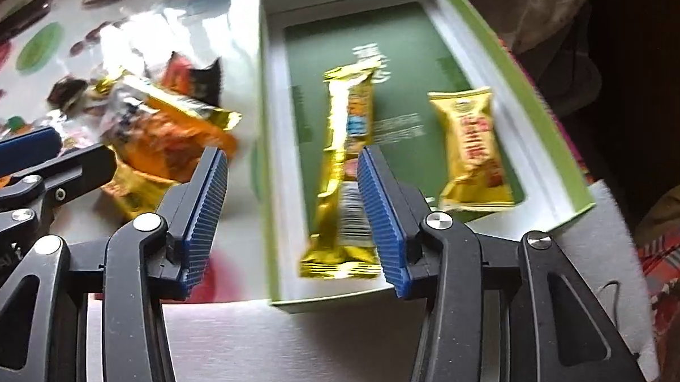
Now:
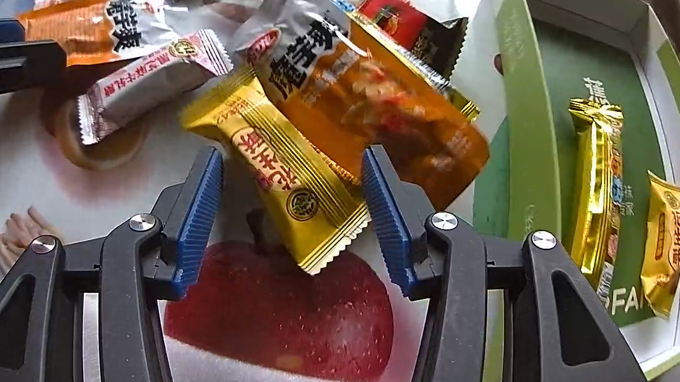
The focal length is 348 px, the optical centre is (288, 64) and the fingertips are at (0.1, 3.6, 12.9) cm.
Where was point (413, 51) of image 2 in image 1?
[189, 94]
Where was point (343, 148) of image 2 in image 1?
[154, 167]
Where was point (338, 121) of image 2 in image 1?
[148, 155]
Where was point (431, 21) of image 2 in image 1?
[194, 71]
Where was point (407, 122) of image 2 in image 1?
[179, 142]
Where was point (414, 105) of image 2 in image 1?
[182, 130]
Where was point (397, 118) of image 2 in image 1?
[173, 141]
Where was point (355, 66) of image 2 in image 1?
[149, 121]
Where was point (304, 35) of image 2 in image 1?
[125, 113]
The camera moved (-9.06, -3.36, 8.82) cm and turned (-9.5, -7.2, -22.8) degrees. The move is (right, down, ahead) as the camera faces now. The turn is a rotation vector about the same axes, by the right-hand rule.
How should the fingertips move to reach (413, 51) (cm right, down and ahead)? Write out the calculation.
Same point in image 1: (189, 94)
Lens distortion: small
Corrected for the turn = (189, 94) rotated by (9.5, 7.2, 22.8) degrees = (241, 6)
Parallax in x = 241 - 413 = -172 px
Pixels from centre = 241 - 288 = -47 px
Depth = (focal length * move right - pixels from centre * move ahead) / parallax = (348 * (-9.06) - (-47) * 8.82) / (-172) = (-3152.88 - (-414.54)) / (-172) = -2738.34 / (-172) = 15.9 cm
Right of the camera: about 6.0 cm
Down from the camera: about -0.6 cm
Offset = (right, down, depth) - fingertips = (6.0, -0.6, 15.9) - (0.1, 3.6, 12.9) = (5.9, -4.2, 3.0) cm
If I closed now, would that point be between the fingertips? no
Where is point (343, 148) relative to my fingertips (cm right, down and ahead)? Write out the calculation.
Same point in image 1: (154, 167)
Lens distortion: too large to triangulate
Depth: about 12.5 cm
Right of the camera = (x - centre x) * depth / focal length = (343 - 288) * 12.5 / 348 = 2.0 cm
Down from the camera = (y - centre y) * depth / focal length = (148 - 64) * 12.5 / 348 = 3.0 cm
Offset = (right, down, depth) - fingertips = (2.0, 3.0, 12.5) - (0.1, 3.6, 12.9) = (1.9, -0.6, -0.4) cm
If I closed now, would that point be between the fingertips? yes
